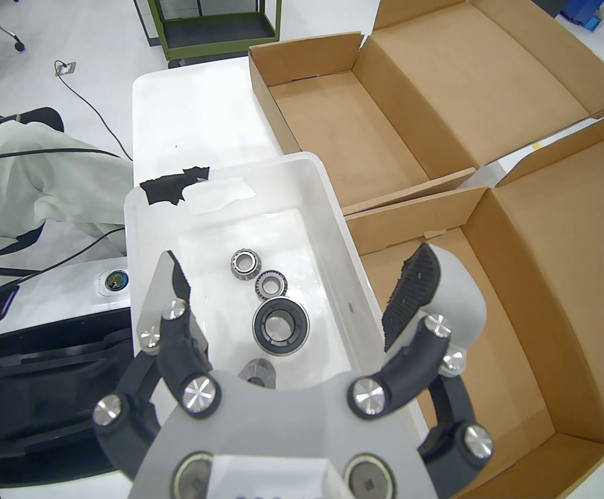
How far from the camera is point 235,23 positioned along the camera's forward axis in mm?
1236

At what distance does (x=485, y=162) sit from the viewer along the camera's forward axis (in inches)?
10.91

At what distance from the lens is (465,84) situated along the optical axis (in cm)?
30.9

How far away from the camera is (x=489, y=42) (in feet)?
1.035

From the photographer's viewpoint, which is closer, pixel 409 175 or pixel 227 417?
pixel 227 417

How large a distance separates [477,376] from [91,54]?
2250mm

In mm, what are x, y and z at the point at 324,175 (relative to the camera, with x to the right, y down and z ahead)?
(28, -64, 228)

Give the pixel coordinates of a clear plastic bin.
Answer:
(227, 189)

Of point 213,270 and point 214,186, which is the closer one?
point 214,186

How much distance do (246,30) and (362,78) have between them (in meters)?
1.256

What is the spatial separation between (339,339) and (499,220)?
242 millimetres

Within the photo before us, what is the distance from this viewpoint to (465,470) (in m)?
0.052

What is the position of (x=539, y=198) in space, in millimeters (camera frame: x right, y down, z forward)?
(281, -47, 238)

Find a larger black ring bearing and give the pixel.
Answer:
(281, 325)

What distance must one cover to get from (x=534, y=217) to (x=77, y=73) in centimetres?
207.9

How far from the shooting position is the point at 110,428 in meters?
0.058

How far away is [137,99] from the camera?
38.4 cm

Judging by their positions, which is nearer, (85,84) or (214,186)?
(214,186)

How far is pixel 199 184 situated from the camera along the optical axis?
0.747ft
